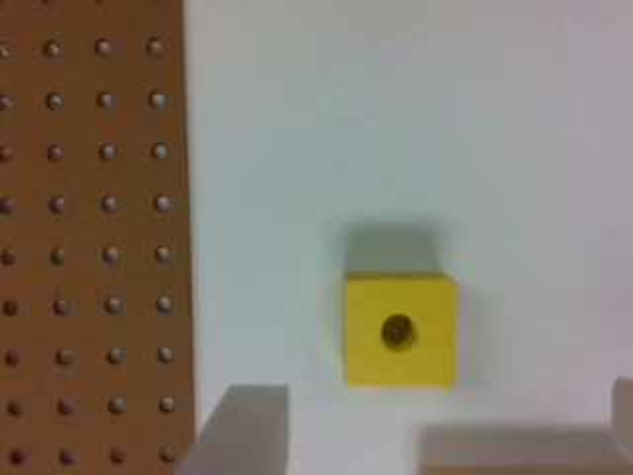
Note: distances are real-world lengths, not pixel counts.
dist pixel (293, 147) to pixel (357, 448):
15.5 cm
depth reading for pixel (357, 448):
30.9 cm
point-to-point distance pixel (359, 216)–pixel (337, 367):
7.7 cm
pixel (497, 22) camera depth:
29.7 cm
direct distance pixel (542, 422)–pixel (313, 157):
17.6 cm
